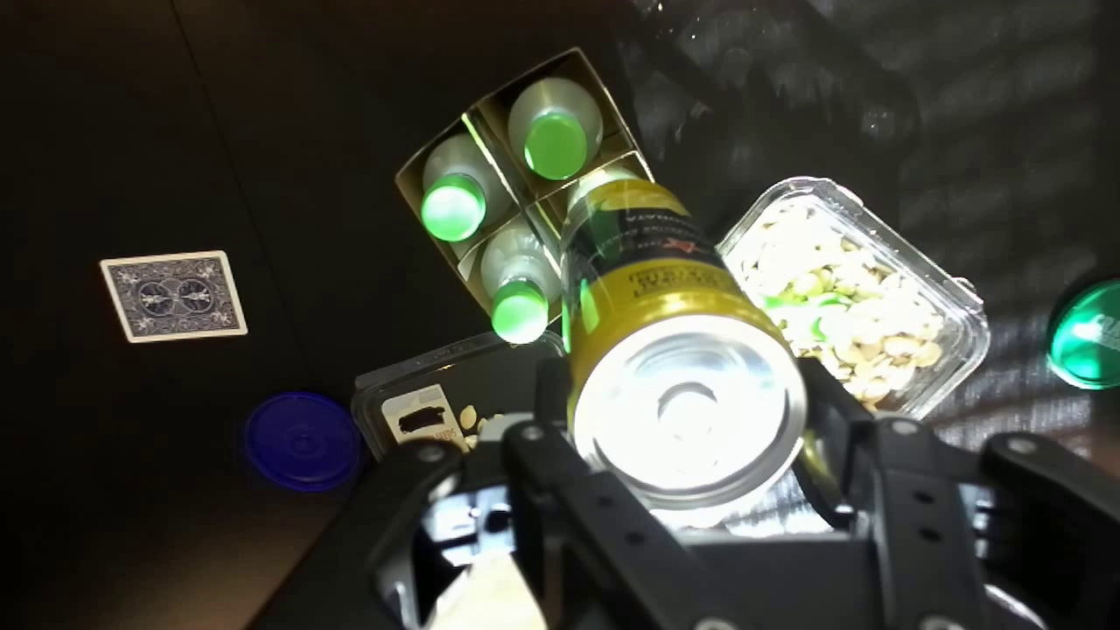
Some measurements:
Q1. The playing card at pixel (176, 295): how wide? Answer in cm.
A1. about 6.5 centimetres

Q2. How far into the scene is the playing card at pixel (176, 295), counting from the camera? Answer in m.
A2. about 0.468 metres

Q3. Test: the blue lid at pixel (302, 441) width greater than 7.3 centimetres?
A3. yep

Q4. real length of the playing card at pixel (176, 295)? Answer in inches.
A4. about 3.6 inches

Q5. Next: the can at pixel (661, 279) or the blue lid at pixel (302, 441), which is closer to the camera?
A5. the can

